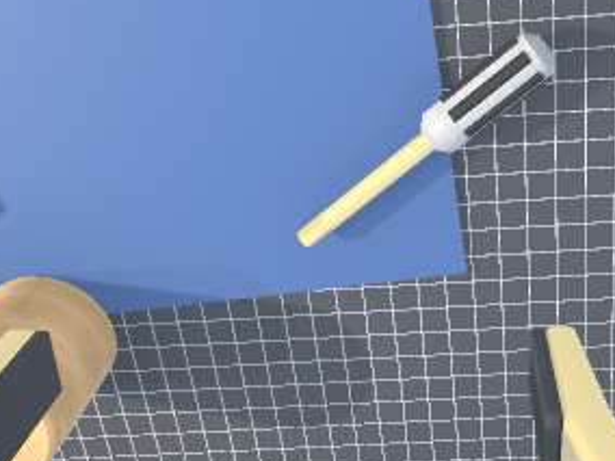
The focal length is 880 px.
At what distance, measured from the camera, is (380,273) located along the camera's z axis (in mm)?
277

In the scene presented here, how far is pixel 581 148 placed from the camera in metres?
0.253

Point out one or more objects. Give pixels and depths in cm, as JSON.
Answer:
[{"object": "cylinder", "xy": [74, 351], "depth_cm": 27.4}, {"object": "screwdriver", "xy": [451, 122], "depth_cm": 24.0}]

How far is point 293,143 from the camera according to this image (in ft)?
0.868

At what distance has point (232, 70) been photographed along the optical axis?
25.8 centimetres

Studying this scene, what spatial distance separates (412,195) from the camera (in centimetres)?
26.5
